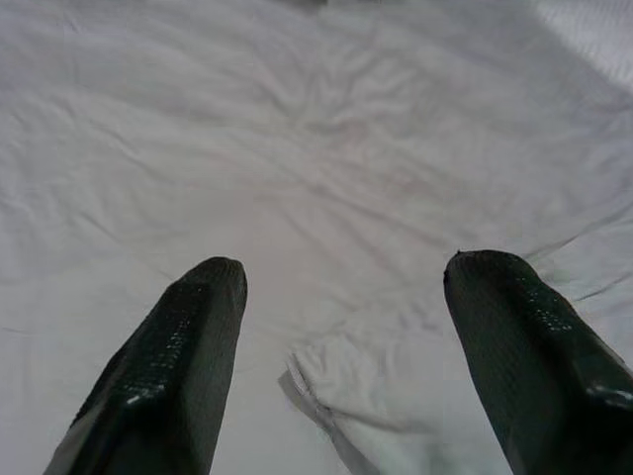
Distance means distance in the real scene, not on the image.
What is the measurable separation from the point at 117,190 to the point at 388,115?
13.82 inches

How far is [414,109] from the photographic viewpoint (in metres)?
0.553

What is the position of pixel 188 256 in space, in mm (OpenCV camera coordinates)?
(-120, 18, 373)

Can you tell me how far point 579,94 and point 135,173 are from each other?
617 millimetres

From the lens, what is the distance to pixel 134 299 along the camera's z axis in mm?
341

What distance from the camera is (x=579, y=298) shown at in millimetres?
310

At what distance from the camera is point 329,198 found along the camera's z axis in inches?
17.02

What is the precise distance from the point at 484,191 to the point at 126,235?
37.8cm

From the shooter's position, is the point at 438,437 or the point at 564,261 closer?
the point at 438,437

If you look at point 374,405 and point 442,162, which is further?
point 442,162

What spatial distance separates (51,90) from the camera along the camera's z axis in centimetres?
53.6

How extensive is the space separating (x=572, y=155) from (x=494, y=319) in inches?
20.14

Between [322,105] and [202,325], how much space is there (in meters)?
0.530

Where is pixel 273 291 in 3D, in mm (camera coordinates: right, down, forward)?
(-39, 47, 351)

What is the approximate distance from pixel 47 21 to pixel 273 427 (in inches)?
28.78

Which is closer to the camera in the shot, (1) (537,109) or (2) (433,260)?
(2) (433,260)

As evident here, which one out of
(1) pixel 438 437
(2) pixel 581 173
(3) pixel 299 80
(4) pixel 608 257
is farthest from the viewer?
(3) pixel 299 80

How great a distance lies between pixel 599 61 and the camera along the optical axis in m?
0.688

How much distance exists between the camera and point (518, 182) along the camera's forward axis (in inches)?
17.91

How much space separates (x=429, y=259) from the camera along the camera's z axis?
1.230 ft

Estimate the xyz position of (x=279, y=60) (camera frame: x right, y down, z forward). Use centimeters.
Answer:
(-6.1, -28.0, 63.2)

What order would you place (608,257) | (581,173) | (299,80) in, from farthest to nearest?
(299,80) > (581,173) > (608,257)

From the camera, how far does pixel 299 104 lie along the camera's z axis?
0.559m
